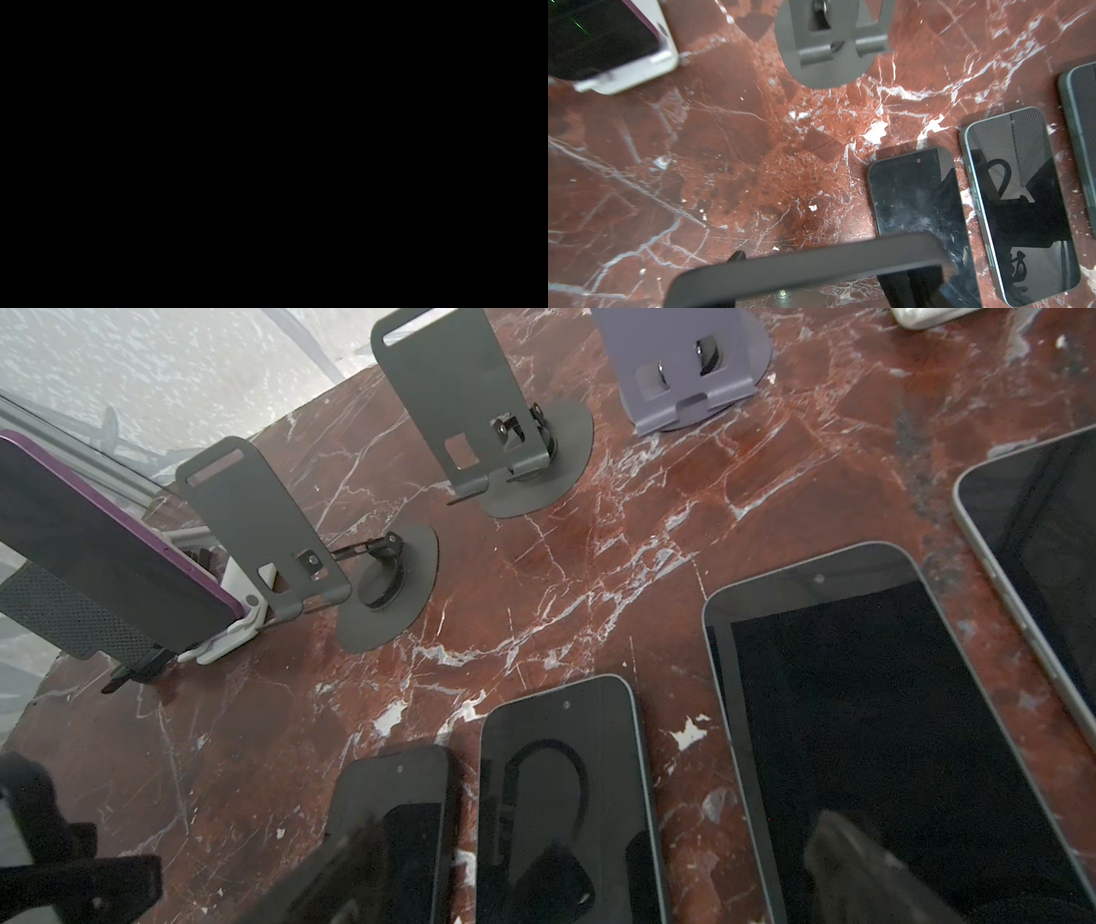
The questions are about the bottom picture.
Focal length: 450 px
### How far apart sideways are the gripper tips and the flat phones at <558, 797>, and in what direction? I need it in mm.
Left: 11 mm

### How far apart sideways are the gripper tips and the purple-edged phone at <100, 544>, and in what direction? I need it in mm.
Left: 300 mm

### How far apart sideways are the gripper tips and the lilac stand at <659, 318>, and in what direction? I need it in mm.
Right: 32 mm

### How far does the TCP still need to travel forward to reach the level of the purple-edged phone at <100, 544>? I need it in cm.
19.6 cm

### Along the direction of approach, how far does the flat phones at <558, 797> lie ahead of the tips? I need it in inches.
2.0 in

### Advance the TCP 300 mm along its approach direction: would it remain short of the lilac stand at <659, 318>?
Nope

